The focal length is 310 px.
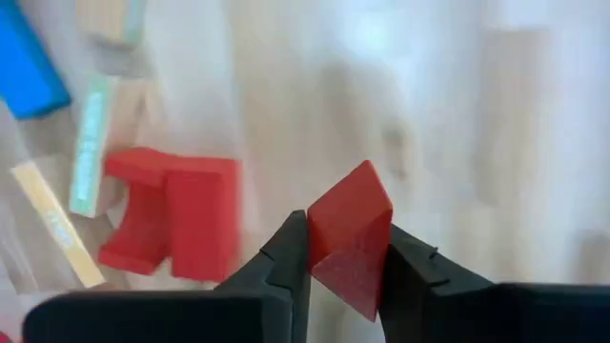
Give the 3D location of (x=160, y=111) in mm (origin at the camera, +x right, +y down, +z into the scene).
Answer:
(-84, -35, 173)

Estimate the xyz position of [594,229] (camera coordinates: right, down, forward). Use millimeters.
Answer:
(170, 33, 183)

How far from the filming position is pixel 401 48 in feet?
0.526

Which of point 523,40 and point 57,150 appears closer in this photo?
point 523,40

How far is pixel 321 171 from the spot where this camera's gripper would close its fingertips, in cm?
7.3

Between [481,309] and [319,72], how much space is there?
0.143 metres

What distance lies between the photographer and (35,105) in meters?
0.165

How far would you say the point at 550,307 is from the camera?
0.035 metres

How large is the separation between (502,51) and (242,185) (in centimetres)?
15.9

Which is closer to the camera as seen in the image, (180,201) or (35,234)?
(180,201)

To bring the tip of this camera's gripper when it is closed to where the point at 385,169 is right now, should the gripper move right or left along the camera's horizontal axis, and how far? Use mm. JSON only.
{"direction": "right", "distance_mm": 33}

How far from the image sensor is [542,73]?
16.1 centimetres

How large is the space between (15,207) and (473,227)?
0.932 ft

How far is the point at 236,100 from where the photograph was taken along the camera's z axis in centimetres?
17.0

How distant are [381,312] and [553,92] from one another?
0.157 meters

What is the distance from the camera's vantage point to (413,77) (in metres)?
0.164

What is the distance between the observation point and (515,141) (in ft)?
0.560

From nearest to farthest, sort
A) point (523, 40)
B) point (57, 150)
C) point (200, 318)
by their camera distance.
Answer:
point (200, 318) → point (523, 40) → point (57, 150)

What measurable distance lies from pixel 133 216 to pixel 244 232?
63 millimetres

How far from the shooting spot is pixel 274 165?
17.9 centimetres

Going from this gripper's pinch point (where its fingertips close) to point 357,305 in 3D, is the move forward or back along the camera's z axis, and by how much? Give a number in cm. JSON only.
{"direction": "back", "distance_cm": 2.1}

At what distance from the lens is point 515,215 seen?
7.17 inches

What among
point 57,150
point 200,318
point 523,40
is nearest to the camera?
point 200,318

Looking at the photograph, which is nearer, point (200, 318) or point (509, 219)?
point (200, 318)

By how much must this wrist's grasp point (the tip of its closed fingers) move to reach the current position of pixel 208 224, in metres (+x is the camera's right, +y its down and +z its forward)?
(-0.064, 0.008, 0.053)

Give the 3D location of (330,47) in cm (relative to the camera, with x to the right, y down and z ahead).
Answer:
(1.1, -6.6, 16.2)

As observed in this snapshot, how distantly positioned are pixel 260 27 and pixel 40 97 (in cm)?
12.4
